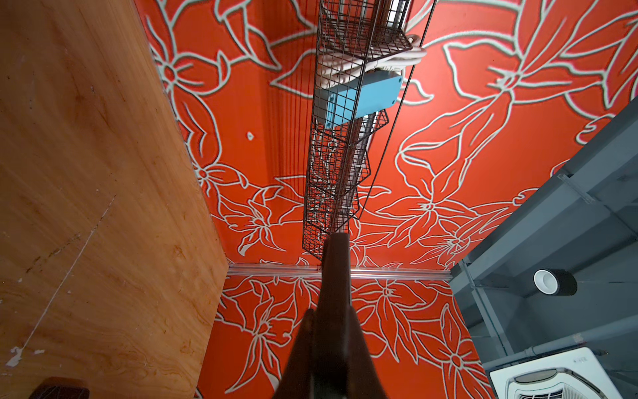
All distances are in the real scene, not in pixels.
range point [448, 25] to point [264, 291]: 90.9 centimeters
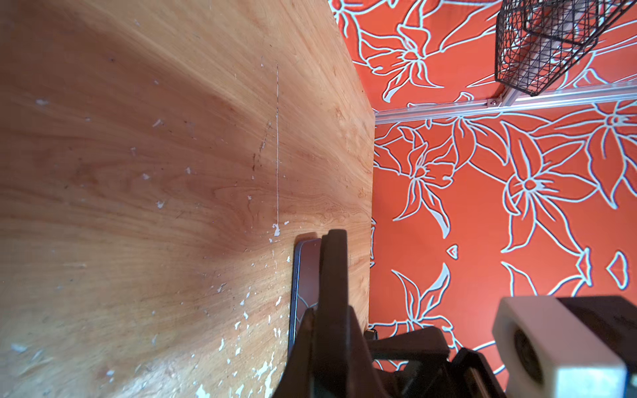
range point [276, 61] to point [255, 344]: 27.8 centimeters
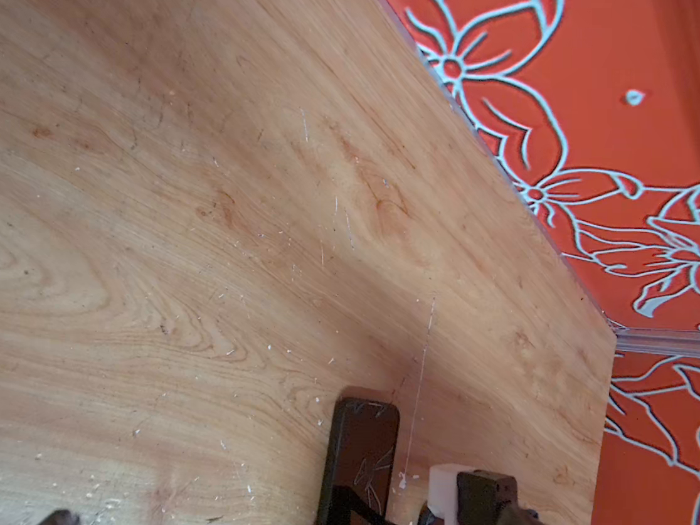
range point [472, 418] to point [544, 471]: 21.8 centimeters
